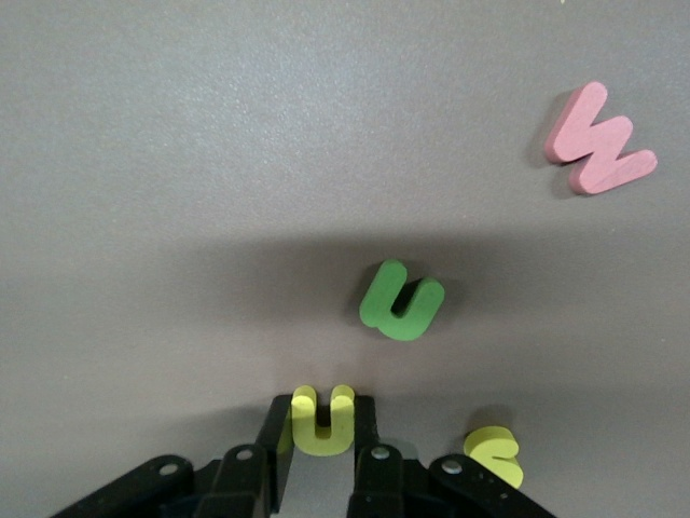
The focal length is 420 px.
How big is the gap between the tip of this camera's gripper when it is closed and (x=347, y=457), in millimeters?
16

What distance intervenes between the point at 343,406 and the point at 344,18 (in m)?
0.13

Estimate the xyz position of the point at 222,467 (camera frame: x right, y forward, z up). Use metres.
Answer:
(-0.034, 0.112, -0.055)

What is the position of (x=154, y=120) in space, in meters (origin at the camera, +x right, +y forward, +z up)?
(-0.064, 0.137, 0.047)

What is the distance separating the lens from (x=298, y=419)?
0.15 metres

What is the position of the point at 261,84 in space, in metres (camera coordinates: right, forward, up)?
(-0.028, 0.135, 0.058)

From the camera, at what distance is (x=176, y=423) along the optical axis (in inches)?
6.16

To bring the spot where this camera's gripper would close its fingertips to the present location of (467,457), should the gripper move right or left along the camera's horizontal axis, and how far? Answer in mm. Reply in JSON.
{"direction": "right", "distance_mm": 42}

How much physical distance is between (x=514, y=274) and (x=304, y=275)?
0.07 metres

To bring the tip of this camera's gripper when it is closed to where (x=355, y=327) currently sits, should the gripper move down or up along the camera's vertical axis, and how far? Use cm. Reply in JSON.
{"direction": "up", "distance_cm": 3.9}

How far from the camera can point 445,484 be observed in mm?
103

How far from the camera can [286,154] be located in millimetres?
139

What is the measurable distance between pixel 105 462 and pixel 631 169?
21.5 cm

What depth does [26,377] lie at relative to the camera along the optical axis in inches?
6.02

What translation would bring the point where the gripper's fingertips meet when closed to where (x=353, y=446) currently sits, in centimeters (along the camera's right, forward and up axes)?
(1.2, -0.7, -0.7)

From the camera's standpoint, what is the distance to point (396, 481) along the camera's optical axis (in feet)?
0.34

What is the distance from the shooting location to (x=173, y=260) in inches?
5.72

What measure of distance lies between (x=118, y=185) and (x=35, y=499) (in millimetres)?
128

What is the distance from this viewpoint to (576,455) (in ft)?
0.52

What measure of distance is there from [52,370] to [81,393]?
1.3 cm

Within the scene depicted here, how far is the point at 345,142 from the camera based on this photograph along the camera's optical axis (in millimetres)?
138

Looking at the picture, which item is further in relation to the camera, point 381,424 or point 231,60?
point 381,424

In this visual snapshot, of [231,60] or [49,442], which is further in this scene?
[49,442]

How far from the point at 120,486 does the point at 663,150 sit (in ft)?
0.62
